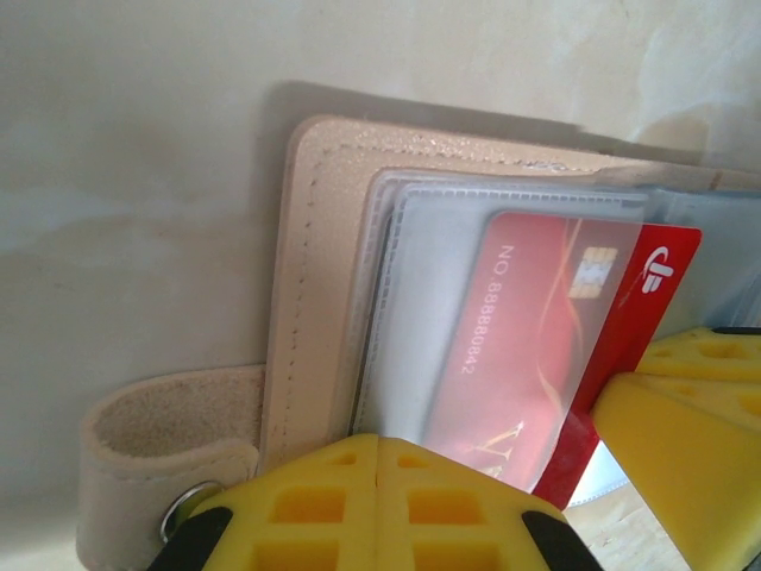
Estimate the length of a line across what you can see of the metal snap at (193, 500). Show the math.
True size ≈ 1.1 cm
Edges: (160, 531), (214, 481)
Apparent size = √((214 - 160)² + (531 - 481)²) = 74 px
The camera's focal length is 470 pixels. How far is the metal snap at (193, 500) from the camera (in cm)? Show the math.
Depth = focal length · true size / apparent size = 470 · 1.1 / 74 = 7.0 cm
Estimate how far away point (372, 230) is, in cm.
7.2
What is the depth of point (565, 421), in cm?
11.3
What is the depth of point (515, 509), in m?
0.064
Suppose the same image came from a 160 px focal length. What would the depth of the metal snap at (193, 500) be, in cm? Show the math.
Depth = focal length · true size / apparent size = 160 · 1.1 / 74 = 2.4 cm
